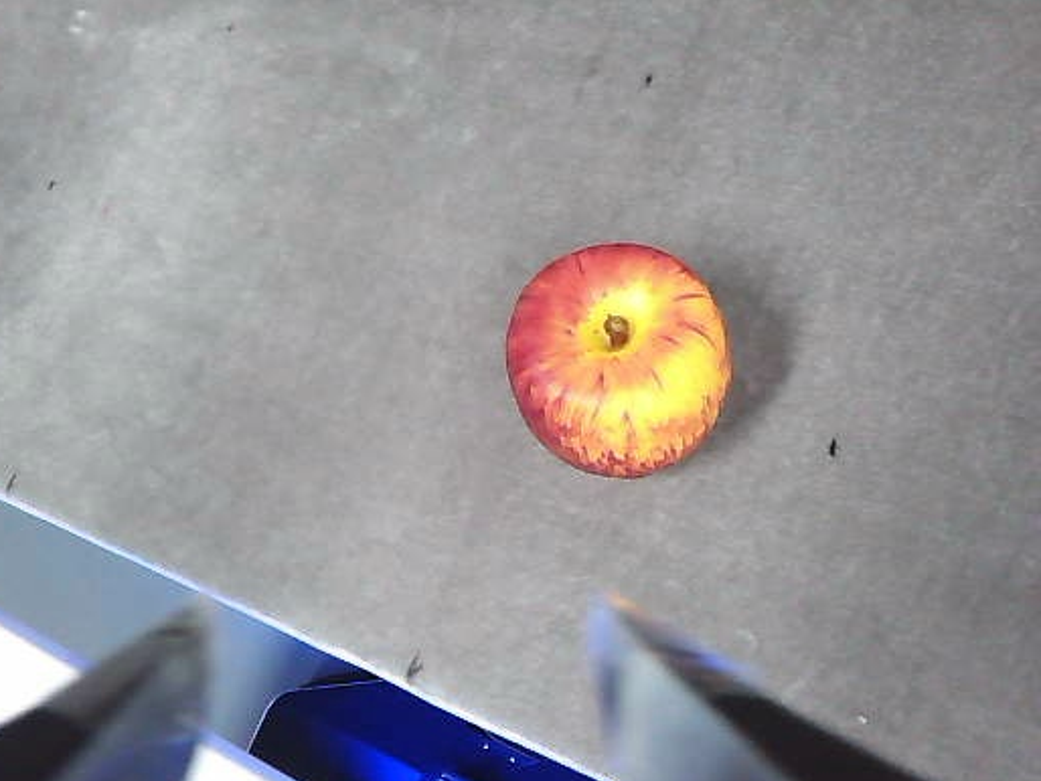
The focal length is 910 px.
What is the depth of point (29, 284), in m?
0.464
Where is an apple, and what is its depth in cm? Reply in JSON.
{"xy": [616, 338], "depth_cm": 28.1}
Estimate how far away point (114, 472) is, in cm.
41.1
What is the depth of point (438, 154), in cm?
39.5
